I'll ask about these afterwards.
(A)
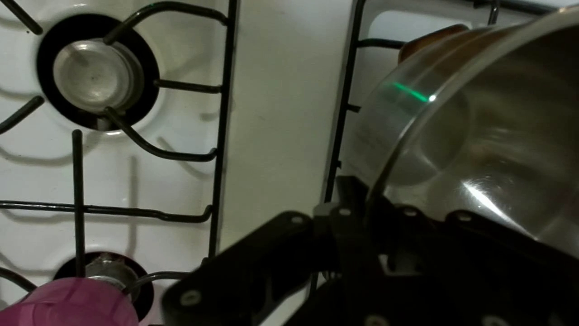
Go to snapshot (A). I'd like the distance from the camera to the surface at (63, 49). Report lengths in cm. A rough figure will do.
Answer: approx. 27 centimetres
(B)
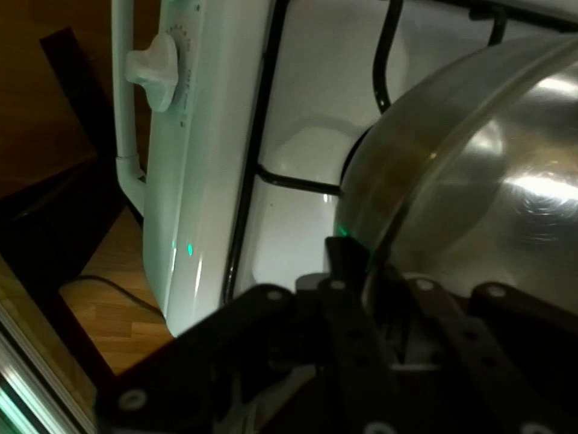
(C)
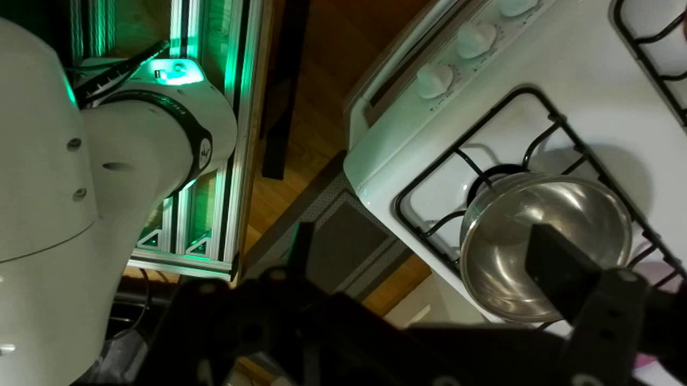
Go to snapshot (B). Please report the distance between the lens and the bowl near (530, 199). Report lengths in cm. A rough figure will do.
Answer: approx. 20 centimetres
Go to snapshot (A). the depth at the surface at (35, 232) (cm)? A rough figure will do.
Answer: approx. 33 centimetres
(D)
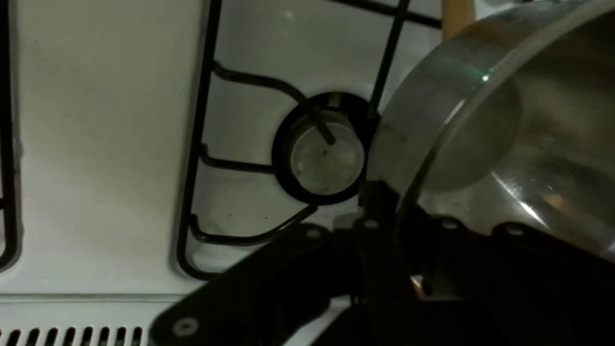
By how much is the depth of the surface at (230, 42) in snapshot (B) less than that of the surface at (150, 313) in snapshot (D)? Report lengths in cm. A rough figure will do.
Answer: 9 centimetres
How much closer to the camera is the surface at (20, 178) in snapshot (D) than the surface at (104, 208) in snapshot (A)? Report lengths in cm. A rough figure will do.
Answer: 6 centimetres
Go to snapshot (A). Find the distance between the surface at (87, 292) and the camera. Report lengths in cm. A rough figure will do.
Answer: approx. 27 centimetres
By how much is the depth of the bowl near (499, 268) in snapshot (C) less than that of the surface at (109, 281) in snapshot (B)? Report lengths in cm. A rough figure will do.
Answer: 70 centimetres
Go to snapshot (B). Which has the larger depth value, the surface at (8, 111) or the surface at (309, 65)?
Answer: the surface at (8, 111)
